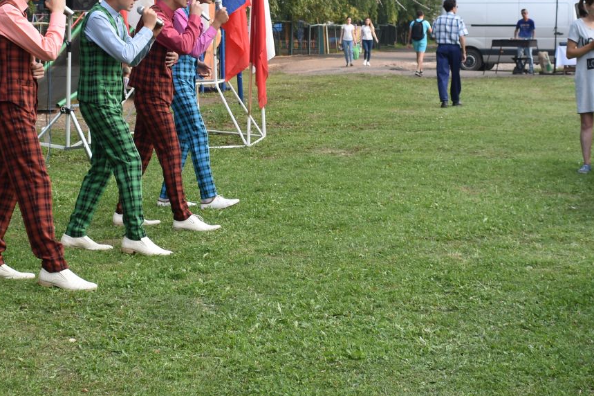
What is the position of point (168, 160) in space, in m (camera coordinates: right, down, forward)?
(-0.94, -0.27, 7.90)

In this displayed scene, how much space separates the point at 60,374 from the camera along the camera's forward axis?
484cm

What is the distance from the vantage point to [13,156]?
618cm

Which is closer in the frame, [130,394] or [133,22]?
[130,394]

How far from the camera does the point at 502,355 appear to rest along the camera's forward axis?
5.13 metres

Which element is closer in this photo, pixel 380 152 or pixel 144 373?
pixel 144 373

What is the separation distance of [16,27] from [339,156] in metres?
7.04

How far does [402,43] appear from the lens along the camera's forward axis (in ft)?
225

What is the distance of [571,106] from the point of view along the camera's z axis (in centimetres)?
1994

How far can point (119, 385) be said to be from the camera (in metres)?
4.68

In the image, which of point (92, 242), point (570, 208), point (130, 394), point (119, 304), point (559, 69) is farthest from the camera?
point (559, 69)

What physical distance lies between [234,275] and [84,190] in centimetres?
126

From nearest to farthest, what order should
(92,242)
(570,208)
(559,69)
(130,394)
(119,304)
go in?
(130,394), (119,304), (92,242), (570,208), (559,69)

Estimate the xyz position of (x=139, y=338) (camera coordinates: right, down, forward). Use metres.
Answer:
(-0.78, 0.69, 5.38)

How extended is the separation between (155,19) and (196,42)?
1119 mm

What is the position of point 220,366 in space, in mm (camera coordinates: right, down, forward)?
(-343, 749, 4927)

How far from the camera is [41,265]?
686 cm

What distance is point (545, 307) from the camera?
5947mm

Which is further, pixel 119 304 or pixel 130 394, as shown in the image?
pixel 119 304

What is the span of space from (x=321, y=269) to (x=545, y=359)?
2.02 m

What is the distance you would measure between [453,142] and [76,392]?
394 inches

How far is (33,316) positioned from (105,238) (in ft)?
6.87

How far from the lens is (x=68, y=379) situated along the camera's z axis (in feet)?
15.7
